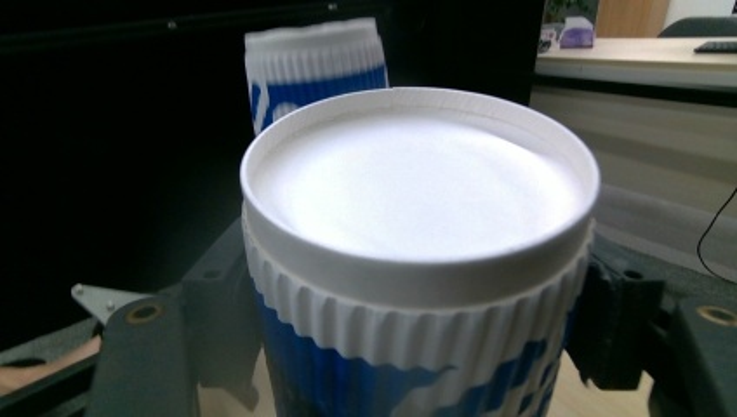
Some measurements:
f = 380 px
Pixel [42, 264]: less than 0.7m from camera?

No

What's the range from the camera to pixel [188, 247], in metres?

1.36

Give me the depth of pixel [569, 63]. (in metres)

1.57

how far is it pixel [42, 264] to pixel [736, 160]
(in metres)

2.26

Kindly provide the distance between pixel [188, 247] and pixel [569, 63]. (in metres)

1.69

How far away does pixel [157, 249] sit from the point where this was shot, in metres?

1.31

depth of pixel [736, 160]
(in metres)

1.24

